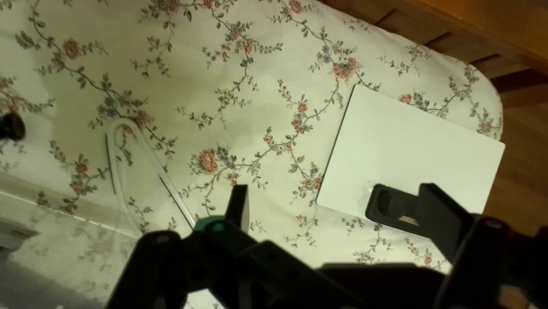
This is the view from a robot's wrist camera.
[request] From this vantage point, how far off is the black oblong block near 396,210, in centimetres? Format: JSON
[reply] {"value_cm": 50.6}
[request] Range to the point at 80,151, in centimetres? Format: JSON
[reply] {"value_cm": 44.3}
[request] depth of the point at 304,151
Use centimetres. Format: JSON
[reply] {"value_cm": 49.9}
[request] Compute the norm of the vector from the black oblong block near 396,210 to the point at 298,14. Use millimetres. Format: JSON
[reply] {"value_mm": 348}
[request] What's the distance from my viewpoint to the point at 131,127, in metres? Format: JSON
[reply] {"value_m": 0.453}
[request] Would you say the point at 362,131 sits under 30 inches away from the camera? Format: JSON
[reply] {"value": true}
